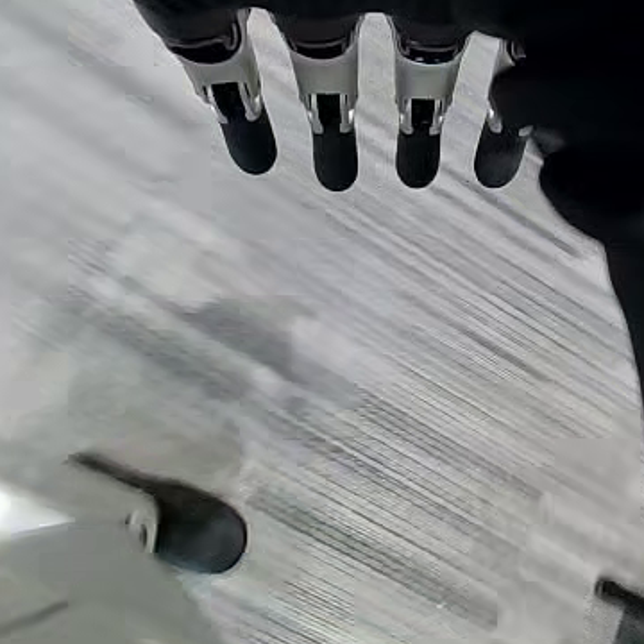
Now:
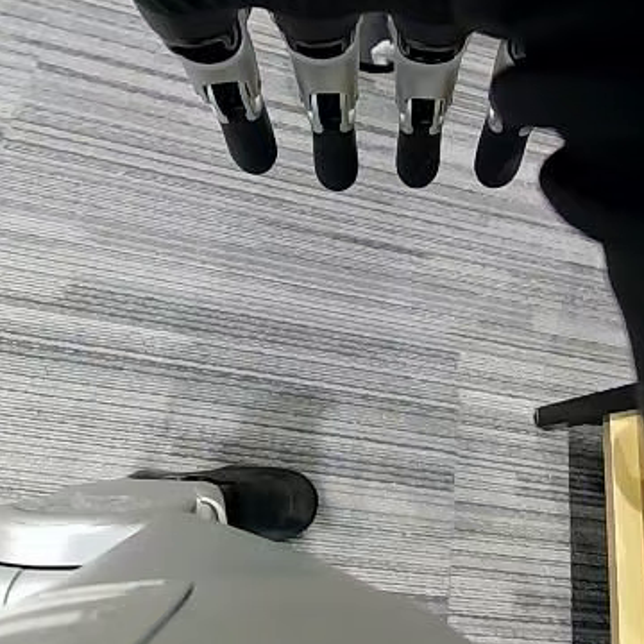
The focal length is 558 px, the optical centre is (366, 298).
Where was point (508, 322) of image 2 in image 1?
[586, 487]
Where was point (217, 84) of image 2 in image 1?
on the gripper
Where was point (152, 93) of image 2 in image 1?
hidden
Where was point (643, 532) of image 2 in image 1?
out of view
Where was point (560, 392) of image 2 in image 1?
[609, 574]
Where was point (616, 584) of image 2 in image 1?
out of view
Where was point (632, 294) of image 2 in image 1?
on the gripper
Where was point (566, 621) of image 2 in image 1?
out of view
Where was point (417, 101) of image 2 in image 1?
on the gripper
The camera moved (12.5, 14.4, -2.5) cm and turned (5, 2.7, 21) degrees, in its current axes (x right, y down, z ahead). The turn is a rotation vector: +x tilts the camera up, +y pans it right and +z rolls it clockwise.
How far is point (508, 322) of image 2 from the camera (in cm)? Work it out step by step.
In image 1: (586, 487)
Lens distortion: small
Corrected for the turn = (586, 487) rotated by (-5, -2.7, -21) degrees = (624, 449)
Shift in y = 449 - 322 = 127 px
Pixels from centre = 449 - 298 = 151 px
Depth = (focal length * move down - pixels from centre * move ahead) / shift = (558 * 14.4 - 151 * (-2.5)) / 127 = (8035.2 - (-377.5)) / 127 = 8412.7 / 127 = 66.2 cm
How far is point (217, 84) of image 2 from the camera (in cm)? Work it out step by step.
In image 1: it moves with the camera, so can't triangulate
Depth by eye ~ 14.4 cm
